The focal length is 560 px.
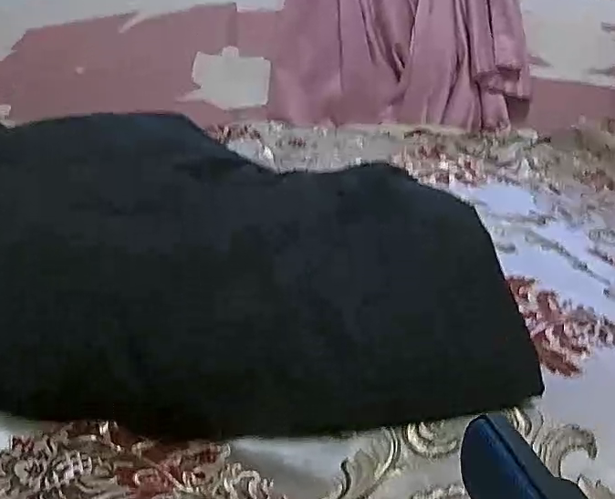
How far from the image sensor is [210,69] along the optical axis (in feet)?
4.810

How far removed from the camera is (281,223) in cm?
35.6

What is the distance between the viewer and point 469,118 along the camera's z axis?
1.386 m

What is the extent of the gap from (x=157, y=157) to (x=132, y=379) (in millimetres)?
174

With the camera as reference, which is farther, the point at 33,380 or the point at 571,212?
the point at 571,212

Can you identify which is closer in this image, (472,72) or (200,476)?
(200,476)

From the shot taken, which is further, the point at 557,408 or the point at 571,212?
the point at 571,212

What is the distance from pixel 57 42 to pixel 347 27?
2.728ft

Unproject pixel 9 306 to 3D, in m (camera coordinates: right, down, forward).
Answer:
(-0.165, 0.032, 0.283)

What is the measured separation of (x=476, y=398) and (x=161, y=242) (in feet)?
0.654

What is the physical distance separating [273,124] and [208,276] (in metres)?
0.942

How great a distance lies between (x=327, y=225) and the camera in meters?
0.373

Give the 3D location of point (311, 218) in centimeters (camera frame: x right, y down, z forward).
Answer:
(0.3, -2.1, 37.8)

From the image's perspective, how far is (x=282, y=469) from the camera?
11.47 inches

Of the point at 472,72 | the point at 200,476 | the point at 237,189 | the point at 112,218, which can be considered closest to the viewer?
the point at 200,476

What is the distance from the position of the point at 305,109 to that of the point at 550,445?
1.265 metres

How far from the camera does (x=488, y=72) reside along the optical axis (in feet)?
4.362

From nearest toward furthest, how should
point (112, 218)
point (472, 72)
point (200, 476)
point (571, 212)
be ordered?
point (200, 476)
point (112, 218)
point (571, 212)
point (472, 72)

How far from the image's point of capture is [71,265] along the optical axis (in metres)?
0.295

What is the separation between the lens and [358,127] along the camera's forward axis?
1.368 metres

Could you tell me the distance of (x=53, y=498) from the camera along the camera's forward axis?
23.7cm

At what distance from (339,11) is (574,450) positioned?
1.278 meters

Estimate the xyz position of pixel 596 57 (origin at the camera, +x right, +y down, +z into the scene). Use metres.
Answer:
(0.832, -0.531, 1.378)
